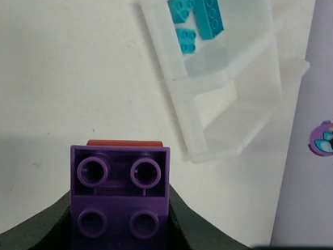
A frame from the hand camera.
**Is the spot at pixel (138, 53) nearer to the camera than the spot at pixel (76, 143), or the other way round?**
the spot at pixel (76, 143)

**Tell me whether the spot at pixel (243, 114) is closer to the camera than the spot at pixel (196, 89).**
no

**What is the direct line distance between the spot at pixel (76, 143) and the spot at pixel (138, 53)? (in centimetres)**
roughly 13.8 centimeters

**Depth reading at the spot at pixel (97, 201)? (in centimetres)**
roughly 9.3 centimeters

**Report the depth value at the spot at pixel (178, 94). (in centimetres)**
roughly 41.7 centimeters

**distance camera the spot at pixel (214, 11)
(in centimetres)**
roughly 46.0 centimeters

